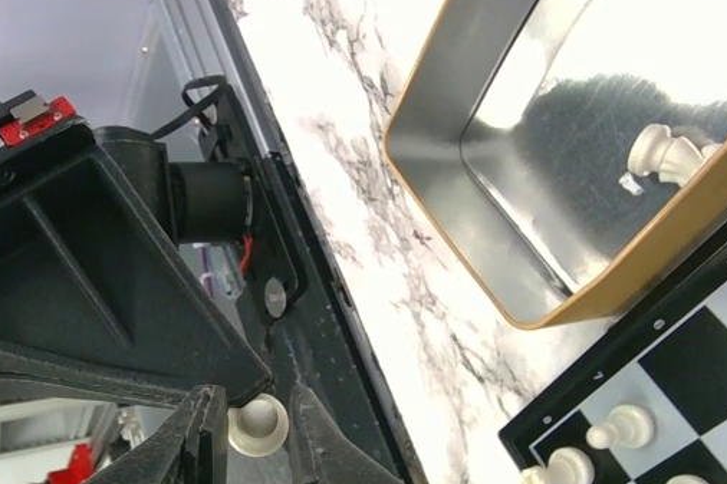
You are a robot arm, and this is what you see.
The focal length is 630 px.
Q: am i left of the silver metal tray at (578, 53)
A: yes
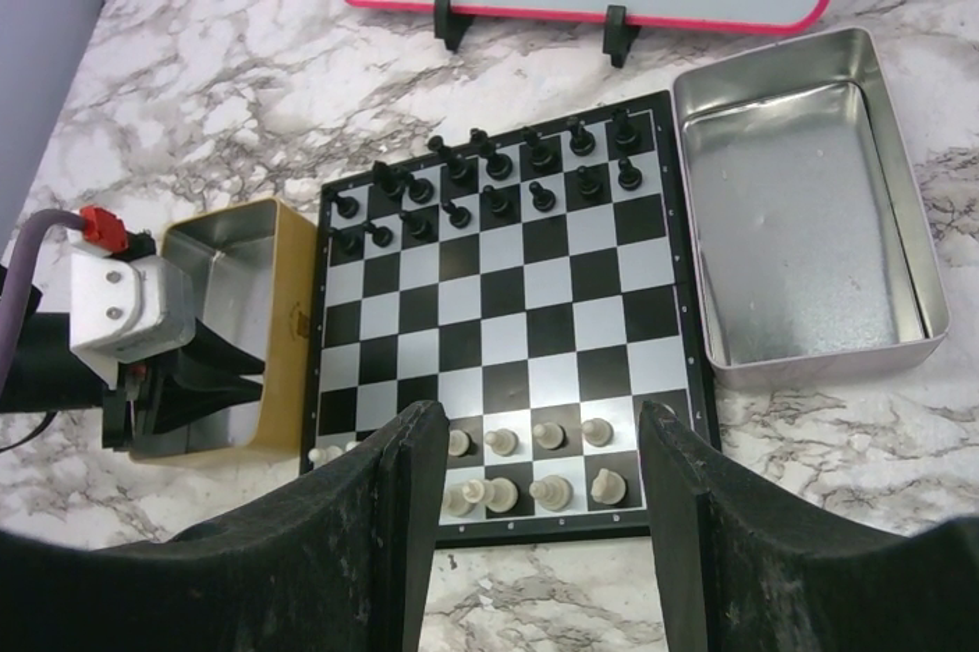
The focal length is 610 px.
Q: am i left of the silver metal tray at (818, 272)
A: yes
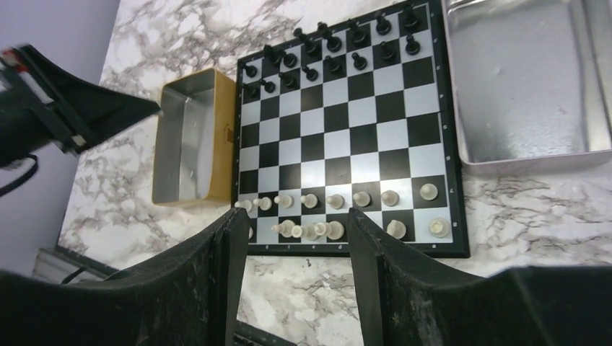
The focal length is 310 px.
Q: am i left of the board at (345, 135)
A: yes
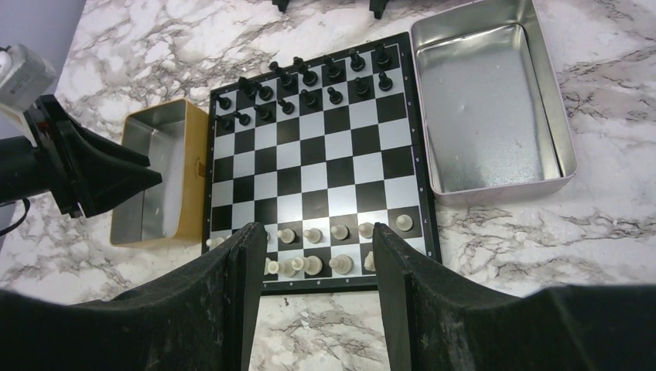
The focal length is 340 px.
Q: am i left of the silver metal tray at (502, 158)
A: yes
